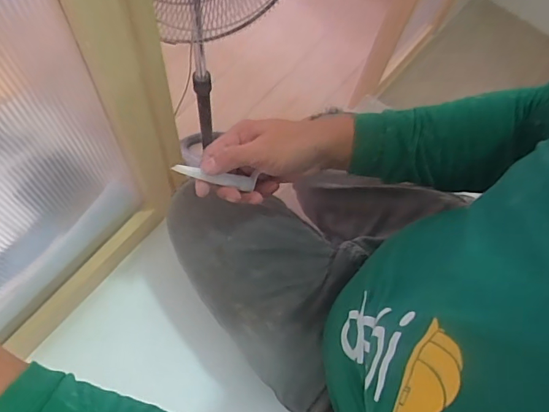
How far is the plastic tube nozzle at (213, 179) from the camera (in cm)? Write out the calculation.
Opposite edges: (171, 170), (256, 179)
Real span ≈ 9.3 cm
Span in the image = sqrt((256 - 171)^2 + (179 - 170)^2) = 85 px
Focal length ≈ 440 px
Distance = focal length * real span / span in the image = 440 * 9.3 / 85 = 48.1 cm
